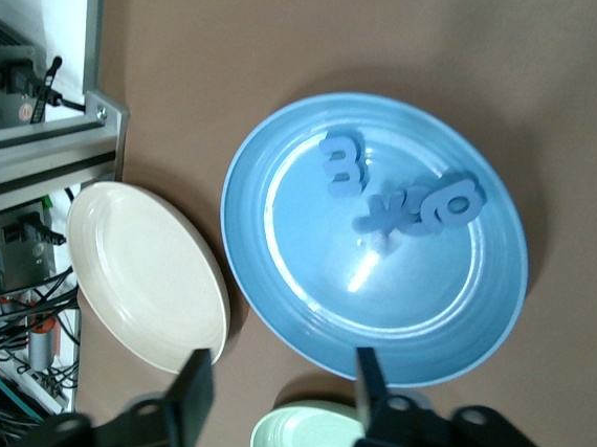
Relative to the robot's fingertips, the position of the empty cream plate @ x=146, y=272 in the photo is higher.
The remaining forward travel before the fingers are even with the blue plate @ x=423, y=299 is 0.102 meters.
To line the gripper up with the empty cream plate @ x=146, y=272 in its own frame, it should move 0.148 meters left and 0.022 meters down.
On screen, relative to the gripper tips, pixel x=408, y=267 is higher.
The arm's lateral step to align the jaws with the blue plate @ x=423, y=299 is 0.086 meters right.
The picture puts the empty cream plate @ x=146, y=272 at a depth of 0.396 meters.
